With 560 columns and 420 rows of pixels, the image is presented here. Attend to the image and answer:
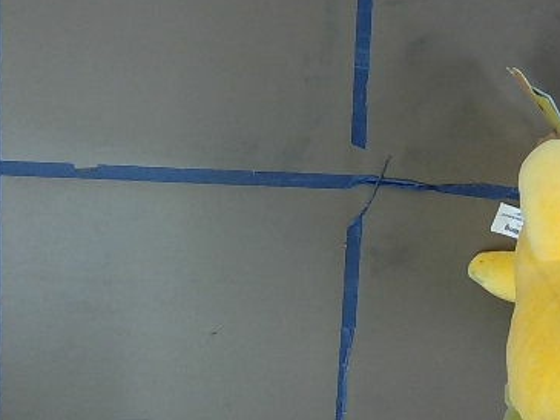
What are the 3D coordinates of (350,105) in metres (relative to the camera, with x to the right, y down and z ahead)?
(0.046, -0.068, 0.460)

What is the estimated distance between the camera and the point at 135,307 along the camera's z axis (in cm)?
48.5

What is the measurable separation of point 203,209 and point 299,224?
65 mm

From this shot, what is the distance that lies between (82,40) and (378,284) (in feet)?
0.822

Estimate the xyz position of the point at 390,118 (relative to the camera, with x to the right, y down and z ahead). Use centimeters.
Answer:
(7.2, -6.0, 46.0)

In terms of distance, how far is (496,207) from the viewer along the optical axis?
46.6 cm

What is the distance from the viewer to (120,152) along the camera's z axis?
0.470 meters

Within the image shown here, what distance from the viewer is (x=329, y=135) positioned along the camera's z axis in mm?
463

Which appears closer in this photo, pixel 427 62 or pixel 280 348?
pixel 427 62

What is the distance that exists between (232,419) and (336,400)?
72 millimetres

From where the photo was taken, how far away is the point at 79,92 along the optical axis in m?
0.466

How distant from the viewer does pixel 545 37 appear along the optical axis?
448 millimetres

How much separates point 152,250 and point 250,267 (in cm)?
6.6

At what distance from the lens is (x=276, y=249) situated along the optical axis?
475 millimetres

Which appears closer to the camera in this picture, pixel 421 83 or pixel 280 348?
pixel 421 83

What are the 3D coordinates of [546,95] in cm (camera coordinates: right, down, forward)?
(17.3, -7.4, 45.2)

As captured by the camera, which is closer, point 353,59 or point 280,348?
point 353,59

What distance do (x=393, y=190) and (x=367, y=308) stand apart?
81mm

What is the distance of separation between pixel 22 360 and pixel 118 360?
2.58 inches

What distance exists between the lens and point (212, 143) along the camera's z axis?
46.7 centimetres

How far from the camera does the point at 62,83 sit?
465 mm
